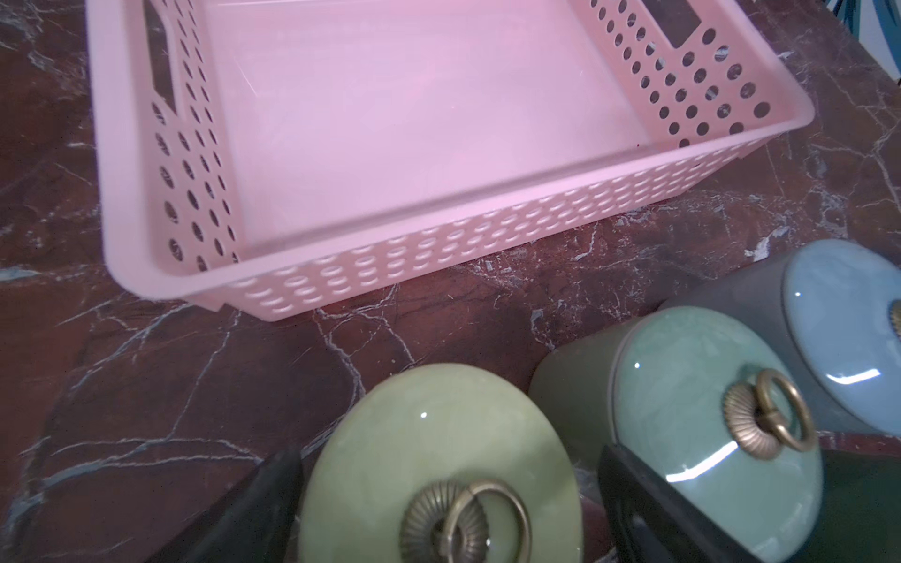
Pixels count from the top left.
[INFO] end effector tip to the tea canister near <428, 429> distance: 1.8 cm
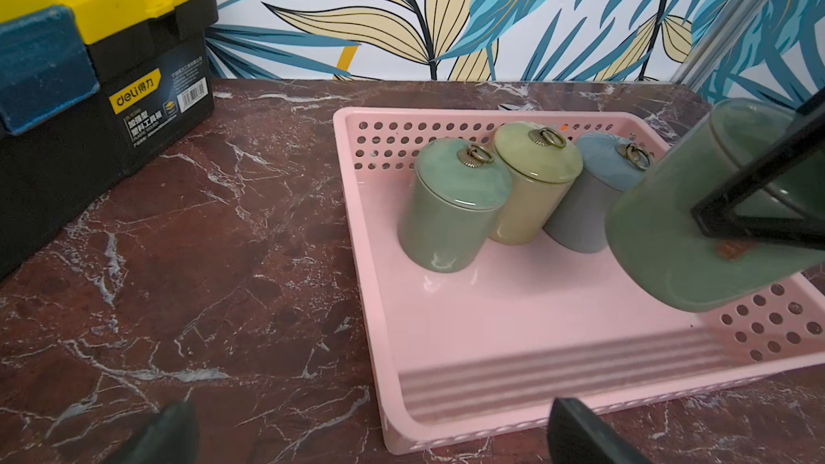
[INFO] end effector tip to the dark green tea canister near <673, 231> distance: 19.3 cm
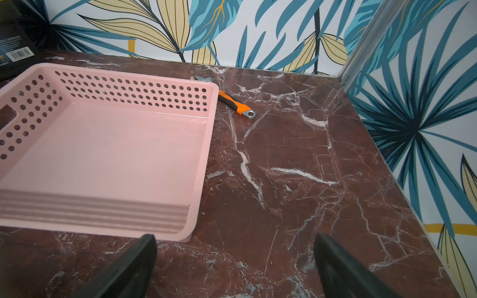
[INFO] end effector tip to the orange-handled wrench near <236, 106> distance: 33.2 cm
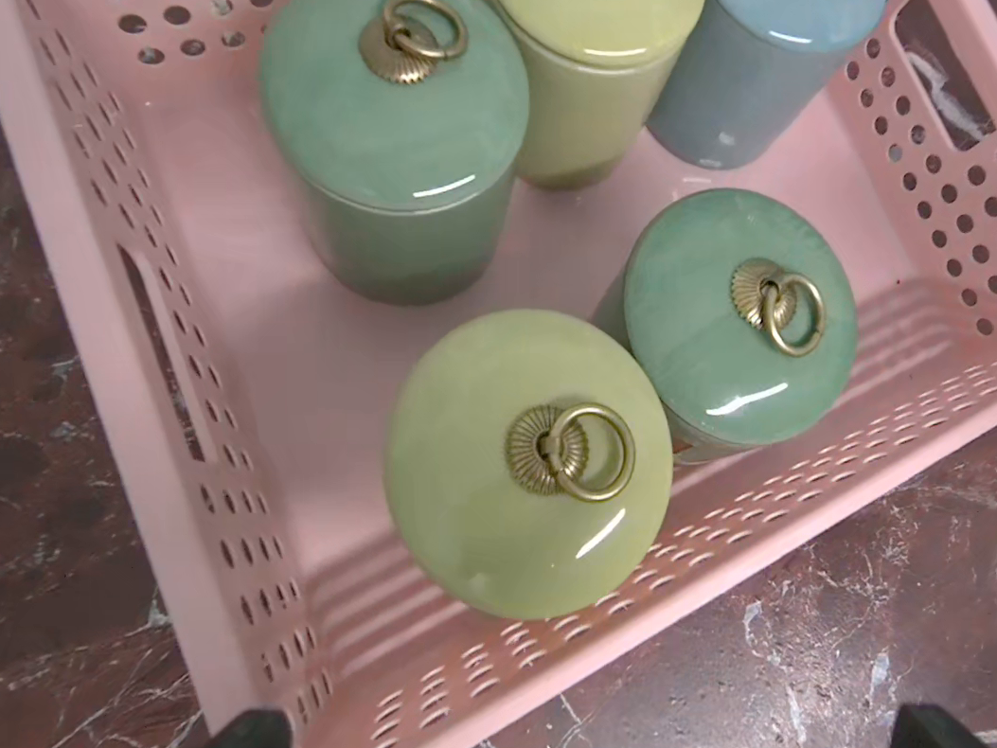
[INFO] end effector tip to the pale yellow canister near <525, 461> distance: 7.7 cm
